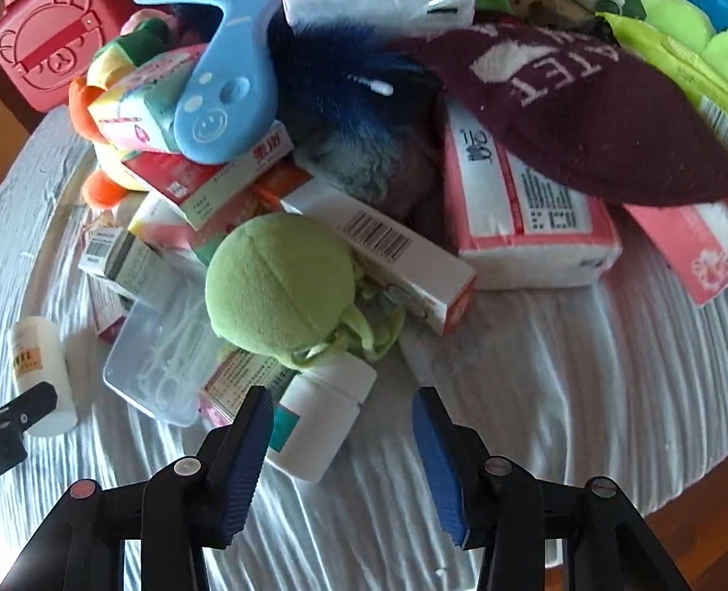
[request] Estimate the camera's range to the teal label at <284, 428>. (Unit: inches)
[reply] The camera sees the teal label at <284, 428> at a depth of 5.6 in.
[request] Find the distance between point <386, 165> and the camera. (Unit: inches)
[reply] The distance between the lens and point <386, 165> is 6.8 in.
[request] Along the viewing direction, how far away is the round table at <559, 387>? (Unit: inches)
[reply] From where the picture was taken, the round table at <559, 387> is about 6.3 in away.
